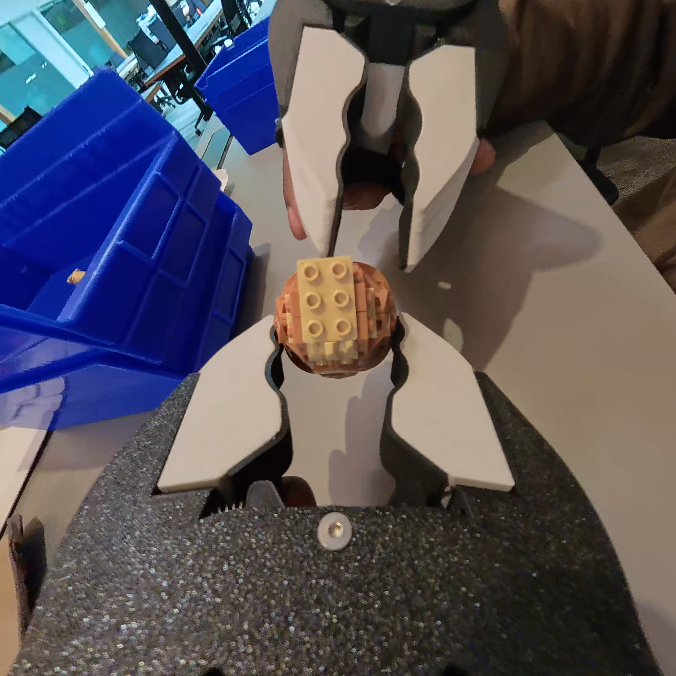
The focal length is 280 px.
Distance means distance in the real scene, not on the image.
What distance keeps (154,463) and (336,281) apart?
64 mm

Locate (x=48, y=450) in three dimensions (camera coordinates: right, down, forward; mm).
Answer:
(-328, 127, 321)

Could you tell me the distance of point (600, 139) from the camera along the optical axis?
26.1 centimetres

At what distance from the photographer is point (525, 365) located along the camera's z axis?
165 millimetres

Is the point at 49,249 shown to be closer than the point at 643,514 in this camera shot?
No

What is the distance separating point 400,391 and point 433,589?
46 mm

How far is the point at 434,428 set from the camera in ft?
0.239

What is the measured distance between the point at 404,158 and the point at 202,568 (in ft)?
0.629

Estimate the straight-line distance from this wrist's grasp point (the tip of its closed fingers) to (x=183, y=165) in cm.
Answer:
21.1

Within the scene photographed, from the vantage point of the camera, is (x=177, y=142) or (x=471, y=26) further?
(x=177, y=142)

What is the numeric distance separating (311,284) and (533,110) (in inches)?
11.56

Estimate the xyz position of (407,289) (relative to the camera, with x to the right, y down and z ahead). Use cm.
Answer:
(5.5, -3.8, 22.4)

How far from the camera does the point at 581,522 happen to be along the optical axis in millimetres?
54

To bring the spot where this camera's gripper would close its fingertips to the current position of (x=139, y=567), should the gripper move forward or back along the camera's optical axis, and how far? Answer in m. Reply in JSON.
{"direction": "back", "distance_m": 0.098}

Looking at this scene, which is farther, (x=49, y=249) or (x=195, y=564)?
(x=49, y=249)

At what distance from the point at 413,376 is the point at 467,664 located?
0.061 m

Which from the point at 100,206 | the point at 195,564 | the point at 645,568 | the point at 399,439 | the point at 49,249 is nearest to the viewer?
the point at 195,564

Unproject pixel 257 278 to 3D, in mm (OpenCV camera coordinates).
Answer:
(-89, -66, 315)

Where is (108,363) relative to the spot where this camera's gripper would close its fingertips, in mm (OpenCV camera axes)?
(-133, 24, 21)

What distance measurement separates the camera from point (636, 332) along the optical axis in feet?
0.493

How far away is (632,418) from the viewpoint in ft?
0.443

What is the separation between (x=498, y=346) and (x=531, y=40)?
0.744 feet

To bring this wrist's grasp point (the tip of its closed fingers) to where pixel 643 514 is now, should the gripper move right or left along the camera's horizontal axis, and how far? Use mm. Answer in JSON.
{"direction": "right", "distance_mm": 129}

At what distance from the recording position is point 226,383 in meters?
0.086

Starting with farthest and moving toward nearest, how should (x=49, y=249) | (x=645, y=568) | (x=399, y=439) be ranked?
(x=49, y=249) > (x=645, y=568) > (x=399, y=439)

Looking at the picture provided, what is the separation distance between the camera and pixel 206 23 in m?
3.146

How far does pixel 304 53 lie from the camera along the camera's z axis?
111 mm
